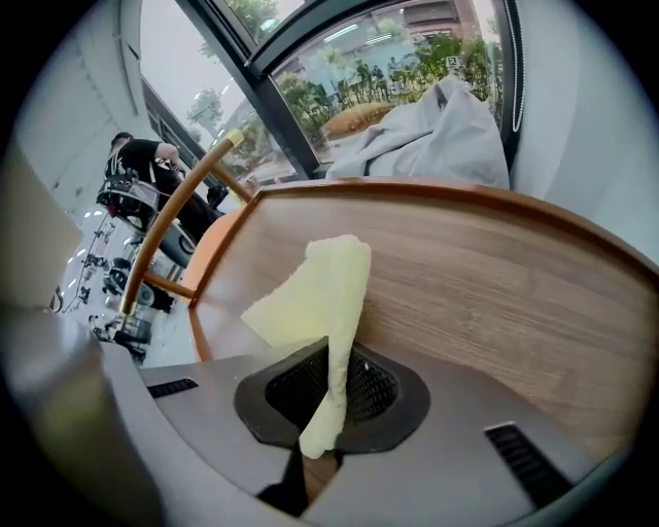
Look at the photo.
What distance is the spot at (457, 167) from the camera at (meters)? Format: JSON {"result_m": 0.20}
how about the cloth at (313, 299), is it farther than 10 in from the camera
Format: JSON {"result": false}
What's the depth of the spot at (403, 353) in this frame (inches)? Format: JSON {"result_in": 3}
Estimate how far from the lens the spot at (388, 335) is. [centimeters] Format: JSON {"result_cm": 9}
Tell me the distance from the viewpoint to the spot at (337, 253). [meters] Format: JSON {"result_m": 0.10}
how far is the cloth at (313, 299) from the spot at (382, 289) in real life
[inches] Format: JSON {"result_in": 2}
